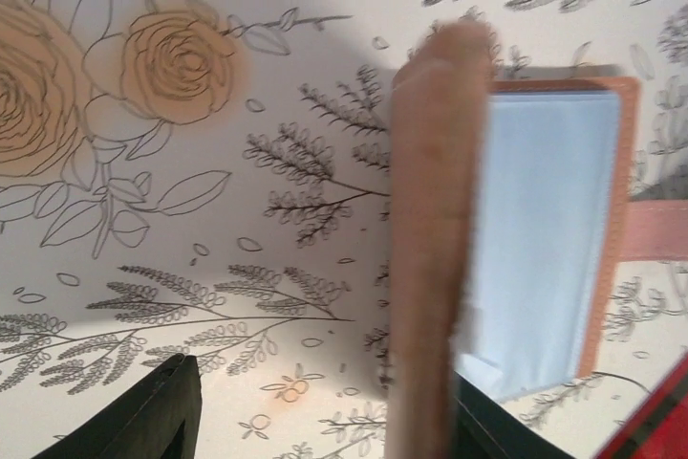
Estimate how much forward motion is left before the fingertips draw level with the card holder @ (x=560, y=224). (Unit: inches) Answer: 1.9 inches
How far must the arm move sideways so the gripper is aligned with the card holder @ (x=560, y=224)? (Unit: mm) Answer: Right by 80 millimetres
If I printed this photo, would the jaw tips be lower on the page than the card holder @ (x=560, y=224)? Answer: Yes
